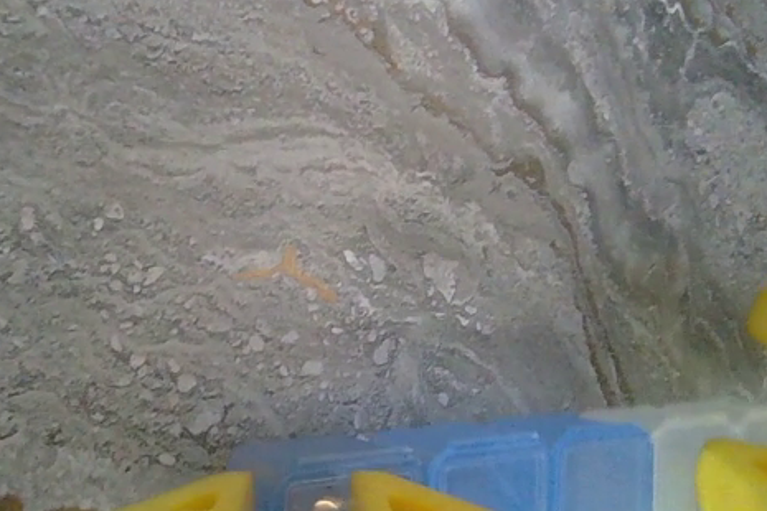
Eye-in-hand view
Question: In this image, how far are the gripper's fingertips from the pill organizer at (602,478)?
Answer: I estimate 65 millimetres.

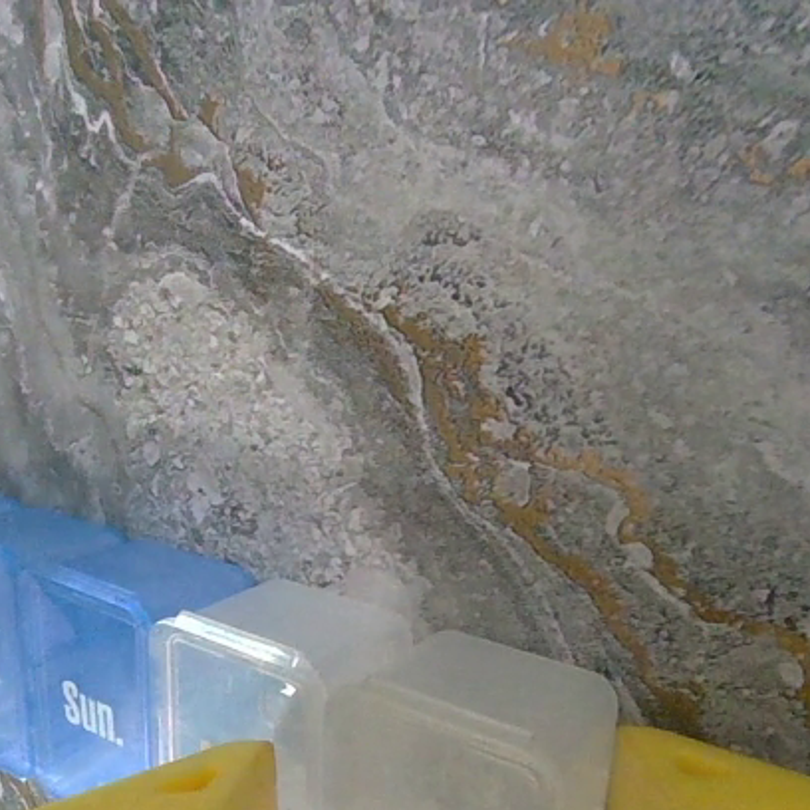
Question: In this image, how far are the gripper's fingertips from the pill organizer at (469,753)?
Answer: I estimate 13 millimetres.

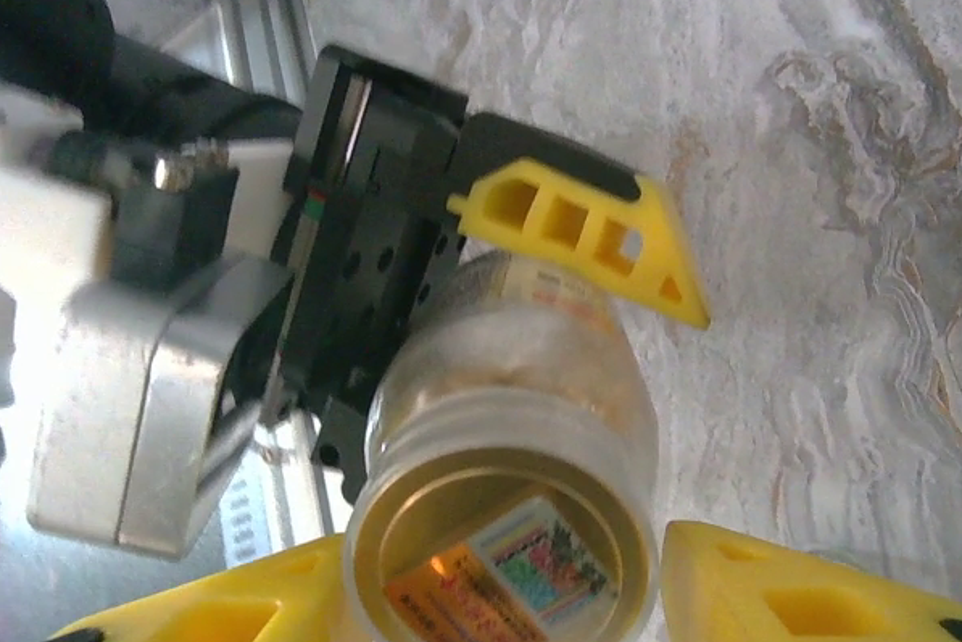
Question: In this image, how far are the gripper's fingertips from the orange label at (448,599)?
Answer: I estimate 18 millimetres.

